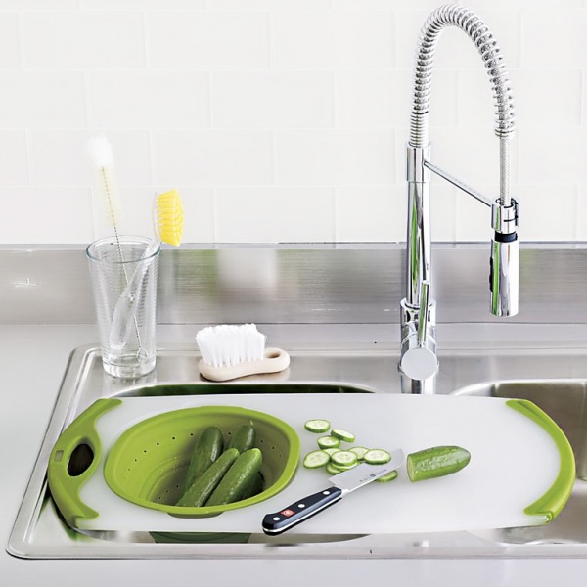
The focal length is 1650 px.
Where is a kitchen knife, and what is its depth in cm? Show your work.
Pixel: (329, 494)
Edge pixels: (263, 530), (403, 454)
Apparent span = √((403 − 263)² + (530 − 454)²) = 159 px
Physical span ≈ 16.7 cm
Distance = focal length × physical span ÷ apparent span = 1650 × 16.7 ÷ 159 = 173.3 cm
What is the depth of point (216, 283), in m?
2.145
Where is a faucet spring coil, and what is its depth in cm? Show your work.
Pixel: (487, 58)
Edge pixels: (428, 144), (455, 5)
Apparent span = √((455 − 428)² + (144 − 5)²) = 142 px
Physical span ≈ 15.6 cm
Distance = focal length × physical span ÷ apparent span = 1650 × 15.6 ÷ 142 = 181.3 cm
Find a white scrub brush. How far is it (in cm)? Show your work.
Pixel: (237, 352)
Edge pixels: (198, 347), (289, 358)
Apparent span = √((289 − 198)² + (358 − 347)²) = 92 px
Physical span ≈ 11.3 cm
Distance = focal length × physical span ÷ apparent span = 1650 × 11.3 ÷ 92 = 202.7 cm
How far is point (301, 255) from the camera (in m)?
2.129
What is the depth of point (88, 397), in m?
1.981
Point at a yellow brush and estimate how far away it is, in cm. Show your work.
Pixel: (133, 286)
Edge pixels: (112, 346), (178, 192)
Apparent span = √((178 − 112)² + (346 − 192)²) = 168 px
Physical span ≈ 20.7 cm
Distance = focal length × physical span ÷ apparent span = 1650 × 20.7 ÷ 168 = 203.3 cm
